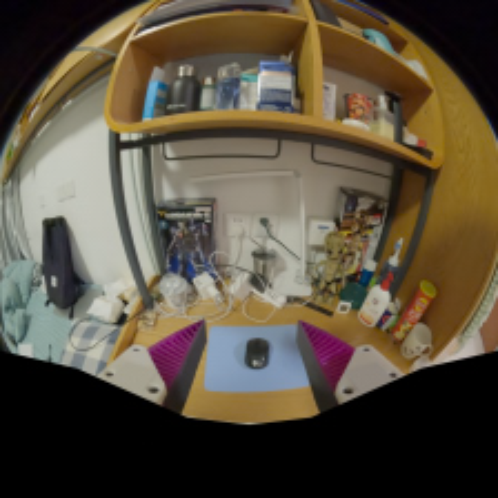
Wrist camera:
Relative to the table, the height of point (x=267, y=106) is 57.0cm.
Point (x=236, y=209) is 27.0cm above the table.
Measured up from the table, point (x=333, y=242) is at 21.4cm.
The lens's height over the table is 48.7cm.
